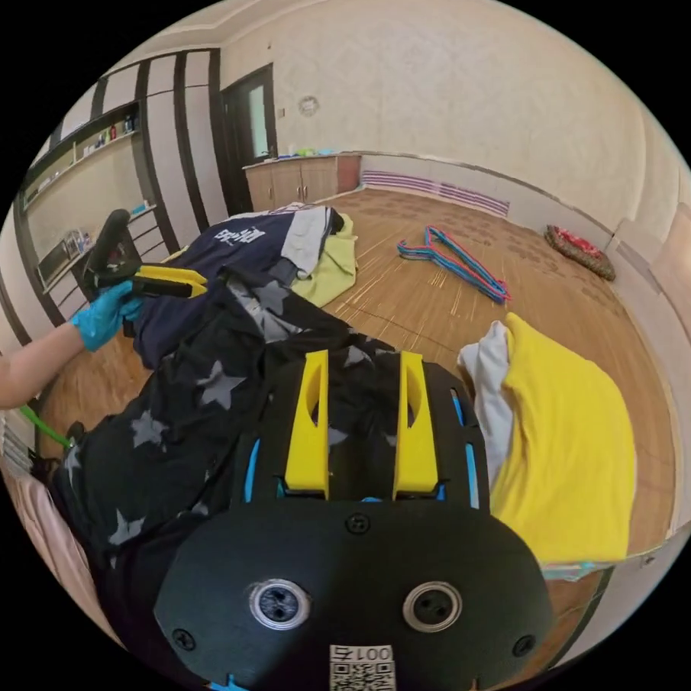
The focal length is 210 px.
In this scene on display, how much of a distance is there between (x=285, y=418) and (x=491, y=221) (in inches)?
65.23

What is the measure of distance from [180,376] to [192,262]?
1.315 ft

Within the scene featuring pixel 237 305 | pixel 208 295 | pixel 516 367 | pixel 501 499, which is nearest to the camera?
pixel 501 499

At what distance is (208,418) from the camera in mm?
237

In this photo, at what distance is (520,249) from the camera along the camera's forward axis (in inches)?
31.15

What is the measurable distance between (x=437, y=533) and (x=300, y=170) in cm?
208.6

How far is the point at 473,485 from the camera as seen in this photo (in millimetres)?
51

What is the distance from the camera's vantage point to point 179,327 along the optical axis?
36.9 cm

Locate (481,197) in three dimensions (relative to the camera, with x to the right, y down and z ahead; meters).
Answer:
(1.027, -1.155, 1.219)

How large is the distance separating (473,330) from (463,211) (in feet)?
4.480

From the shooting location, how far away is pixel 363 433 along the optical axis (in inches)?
8.37

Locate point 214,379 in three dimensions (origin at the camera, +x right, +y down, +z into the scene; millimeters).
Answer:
(-184, 46, 268)

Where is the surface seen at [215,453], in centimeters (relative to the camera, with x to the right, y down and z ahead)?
(-15.5, 12.5, 20.8)

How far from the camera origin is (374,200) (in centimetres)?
124.2

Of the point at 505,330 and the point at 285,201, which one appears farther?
the point at 285,201

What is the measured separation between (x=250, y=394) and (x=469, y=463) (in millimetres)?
261

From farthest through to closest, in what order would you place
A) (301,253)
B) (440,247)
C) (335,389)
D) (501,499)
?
1. (440,247)
2. (301,253)
3. (335,389)
4. (501,499)

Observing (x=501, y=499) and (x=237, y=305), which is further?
(x=237, y=305)

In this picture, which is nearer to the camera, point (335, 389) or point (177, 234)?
point (335, 389)

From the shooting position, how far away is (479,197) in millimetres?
1227

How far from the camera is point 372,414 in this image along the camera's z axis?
22.6 cm

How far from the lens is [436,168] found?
4.173ft

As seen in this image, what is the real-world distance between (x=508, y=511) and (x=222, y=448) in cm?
28.4
